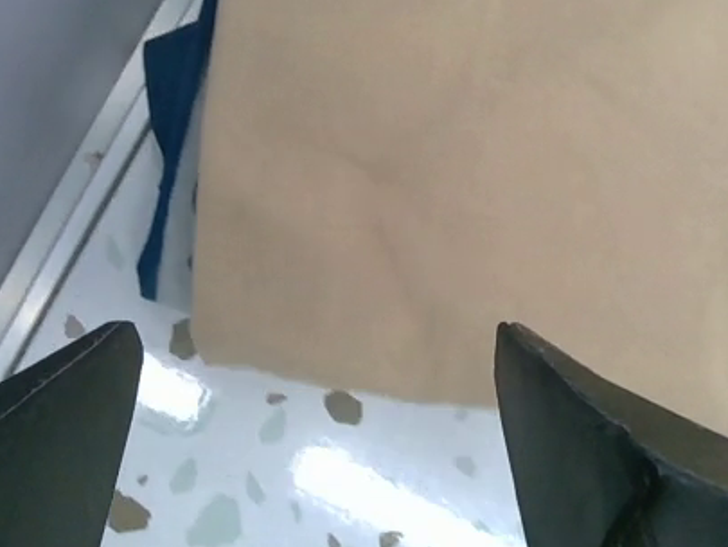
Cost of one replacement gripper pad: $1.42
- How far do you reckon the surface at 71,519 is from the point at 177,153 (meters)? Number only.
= 0.200
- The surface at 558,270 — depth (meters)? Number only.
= 0.270
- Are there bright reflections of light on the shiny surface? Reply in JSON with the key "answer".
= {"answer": "yes"}
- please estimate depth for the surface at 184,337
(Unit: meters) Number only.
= 0.306
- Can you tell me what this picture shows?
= A plain tan sheet lies on a glossy speckled surface beside something dark blue, with two dark gripper fingers in the foreground.
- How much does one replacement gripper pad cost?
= $1.42 each
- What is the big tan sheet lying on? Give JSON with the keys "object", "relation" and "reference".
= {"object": "tan sheet", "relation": "on", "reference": "white speckled surface"}
